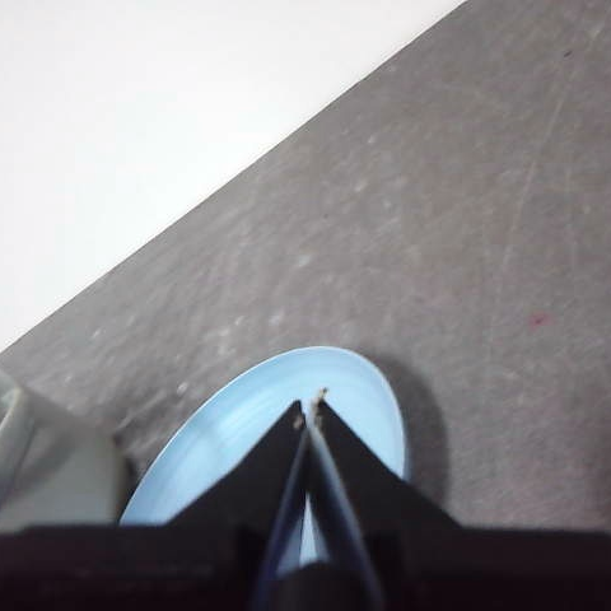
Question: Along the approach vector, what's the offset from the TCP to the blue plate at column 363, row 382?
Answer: 15.4 cm.

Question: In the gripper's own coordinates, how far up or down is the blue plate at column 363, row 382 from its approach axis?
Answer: Down 7.7 cm.

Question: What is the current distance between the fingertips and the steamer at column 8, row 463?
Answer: 21.9 cm.

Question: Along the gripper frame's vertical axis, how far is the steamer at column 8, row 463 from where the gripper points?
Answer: Down 10.5 cm.

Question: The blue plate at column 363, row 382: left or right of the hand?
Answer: Right.

